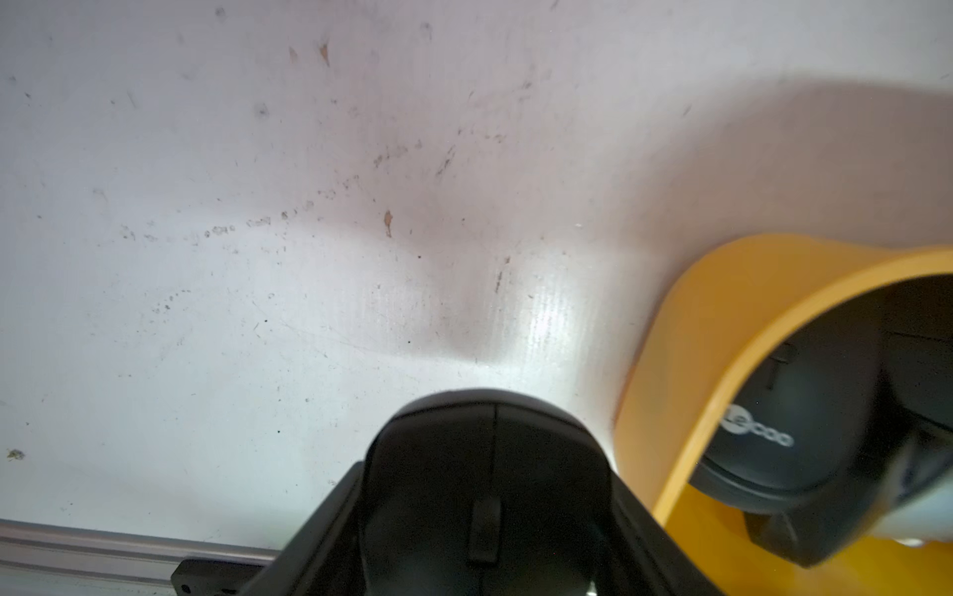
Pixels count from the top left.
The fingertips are 8.0 cm off the table.
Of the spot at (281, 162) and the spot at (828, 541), the spot at (281, 162) is lower.
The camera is 14.8 cm above the table.
